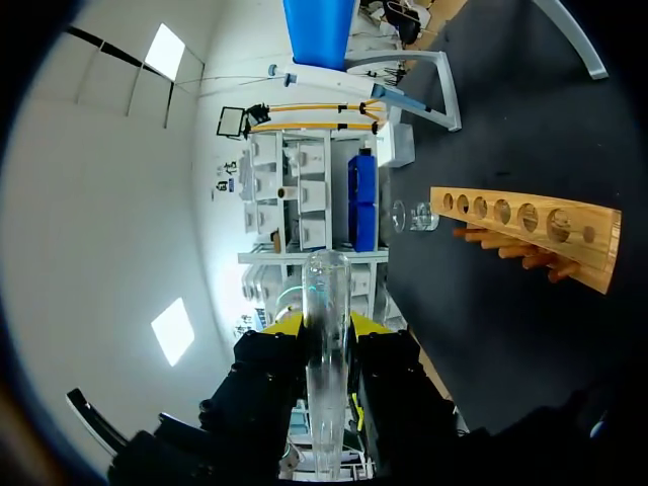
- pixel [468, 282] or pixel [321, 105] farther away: pixel [321, 105]
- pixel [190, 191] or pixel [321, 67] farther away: pixel [190, 191]
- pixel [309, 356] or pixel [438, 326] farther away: pixel [438, 326]
